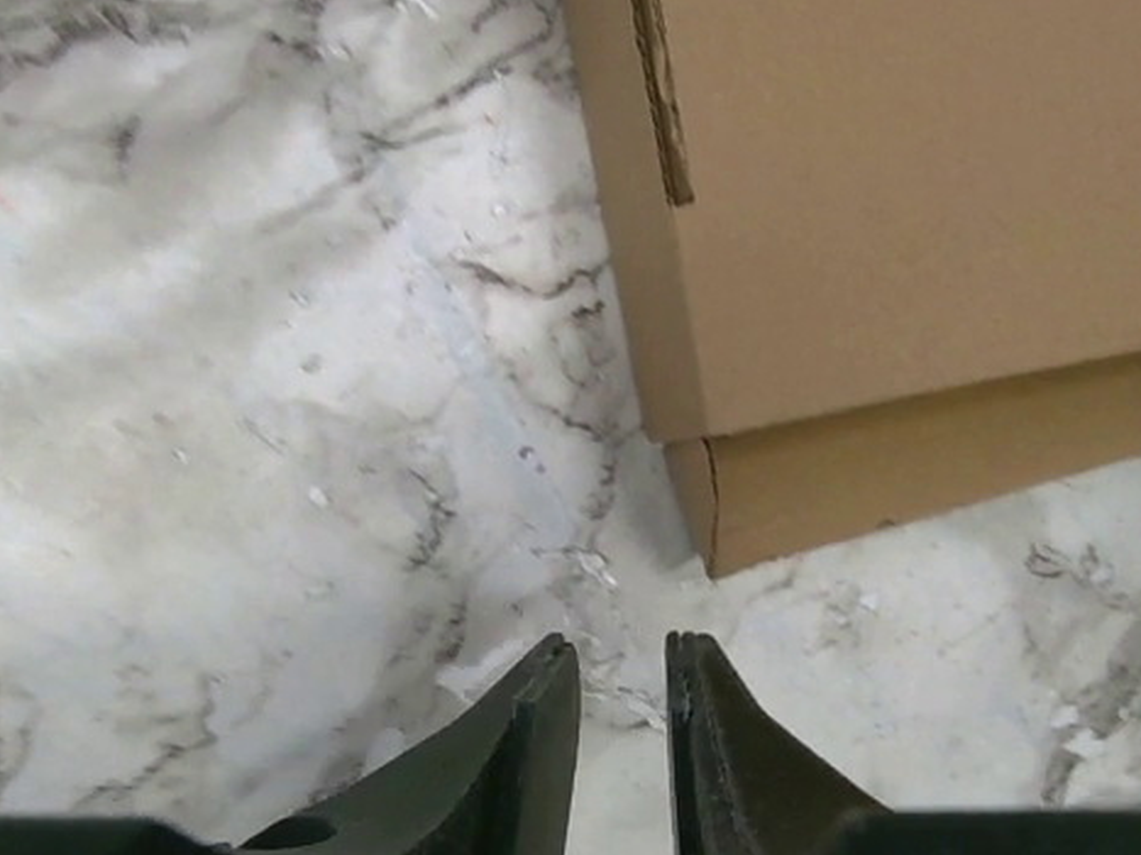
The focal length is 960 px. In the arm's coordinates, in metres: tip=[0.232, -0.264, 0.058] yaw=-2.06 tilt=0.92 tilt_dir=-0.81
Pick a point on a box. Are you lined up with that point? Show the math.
Box: at (983, 216)
Going straight down, the gripper lands at: (542, 624)
Error right in the picture ≈ 0.079 m
Error up in the picture ≈ 0.079 m
Picture right, in the arm's axes = (cos(yaw), sin(yaw)) = (cos(-2.06), sin(-2.06)) = (-0.470, -0.883)
Picture up, in the arm's axes = (-sin(yaw), cos(yaw)) = (0.883, -0.470)
Move = error right × picture right + error up × picture up = 0.079 × (-0.470, -0.883) + 0.079 × (0.883, -0.470) = (0.033, -0.107) m
New position = tip + move = (0.232, -0.264) + (0.033, -0.107) = (0.265, -0.371) m
Length of the move = √(0.033² + (-0.107)²) = 0.112 m
Lined up (within 0.02 m)? 0.112 ≥ 0.02, so no
